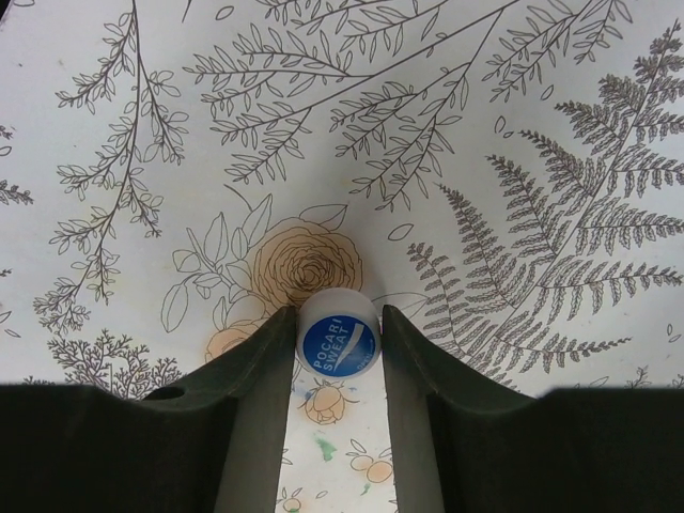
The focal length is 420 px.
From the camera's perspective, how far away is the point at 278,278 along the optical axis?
0.483 ft

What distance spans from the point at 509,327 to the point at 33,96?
175 mm

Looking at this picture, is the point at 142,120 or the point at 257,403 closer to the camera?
the point at 257,403

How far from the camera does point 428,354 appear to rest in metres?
0.098

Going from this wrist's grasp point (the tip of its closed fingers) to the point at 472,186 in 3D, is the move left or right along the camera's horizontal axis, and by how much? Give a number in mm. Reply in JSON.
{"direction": "right", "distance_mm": 45}

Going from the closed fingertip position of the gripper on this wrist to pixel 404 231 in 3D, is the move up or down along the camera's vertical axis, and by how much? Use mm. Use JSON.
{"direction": "up", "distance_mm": 29}

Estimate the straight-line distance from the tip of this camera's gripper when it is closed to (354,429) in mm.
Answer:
57

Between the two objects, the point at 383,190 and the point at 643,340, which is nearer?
the point at 383,190

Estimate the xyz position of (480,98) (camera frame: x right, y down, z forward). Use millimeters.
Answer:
(43, -50, 129)

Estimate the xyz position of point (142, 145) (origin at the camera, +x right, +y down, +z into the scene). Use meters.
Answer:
(-0.062, -0.036, 0.129)

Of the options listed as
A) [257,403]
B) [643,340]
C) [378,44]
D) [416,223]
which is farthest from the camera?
[643,340]

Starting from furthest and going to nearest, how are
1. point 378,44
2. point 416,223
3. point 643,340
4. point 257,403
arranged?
point 643,340
point 416,223
point 378,44
point 257,403

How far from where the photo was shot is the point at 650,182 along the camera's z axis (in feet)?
0.465

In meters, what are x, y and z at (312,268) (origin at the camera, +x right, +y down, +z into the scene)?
(-0.010, 0.003, 0.147)

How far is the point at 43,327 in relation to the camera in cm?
14.9

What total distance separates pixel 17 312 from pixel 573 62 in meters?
0.202

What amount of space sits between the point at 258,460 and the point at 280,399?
0.087 feet

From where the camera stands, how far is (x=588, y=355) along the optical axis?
0.547 ft

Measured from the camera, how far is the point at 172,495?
50 mm

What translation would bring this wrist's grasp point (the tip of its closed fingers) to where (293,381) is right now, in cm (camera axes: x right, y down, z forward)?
(-1.8, 2.8, 1.4)

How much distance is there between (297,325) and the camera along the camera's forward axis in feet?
0.462

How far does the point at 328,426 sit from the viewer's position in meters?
0.173

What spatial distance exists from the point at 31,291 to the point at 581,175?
0.192 m

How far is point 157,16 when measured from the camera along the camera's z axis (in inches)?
4.57

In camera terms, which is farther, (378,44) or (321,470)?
(321,470)

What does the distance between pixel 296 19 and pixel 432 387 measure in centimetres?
10.5

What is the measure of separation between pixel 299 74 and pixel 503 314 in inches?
4.35
